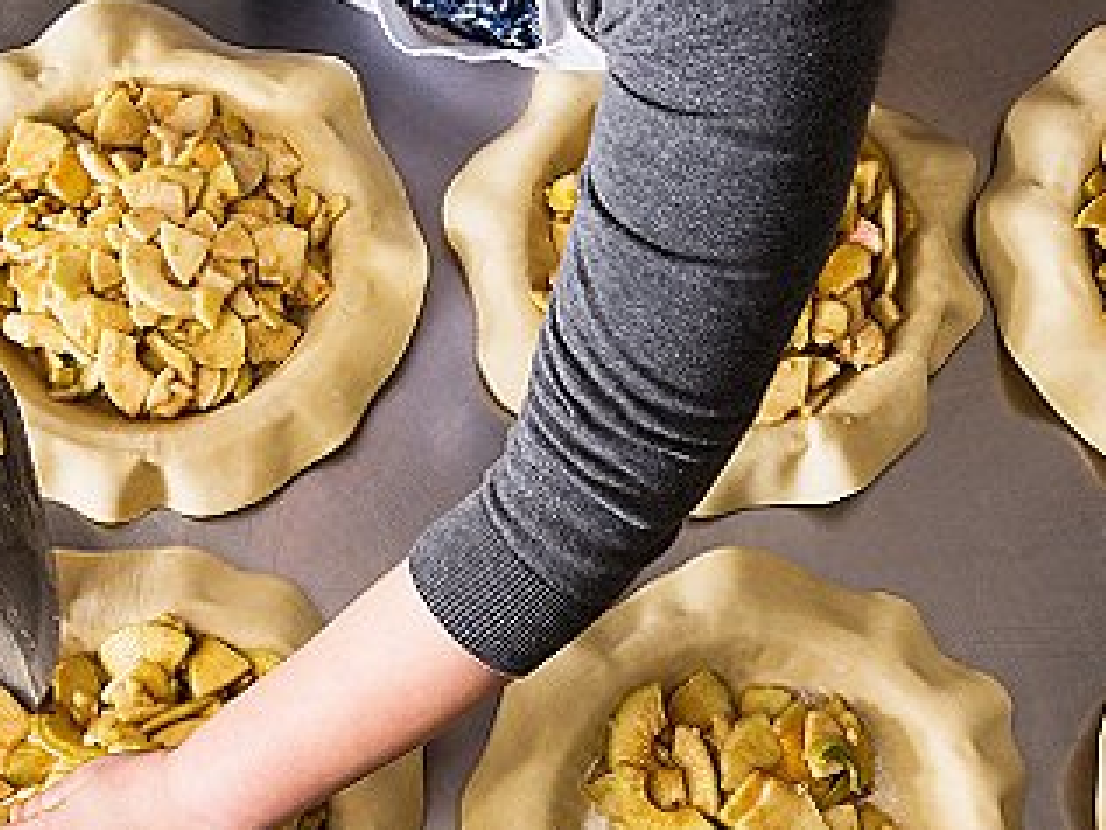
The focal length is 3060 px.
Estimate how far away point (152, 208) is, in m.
1.76
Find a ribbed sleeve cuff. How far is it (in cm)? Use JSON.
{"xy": [491, 593], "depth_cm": 139.9}
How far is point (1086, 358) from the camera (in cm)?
176.6
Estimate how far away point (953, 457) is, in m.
1.78
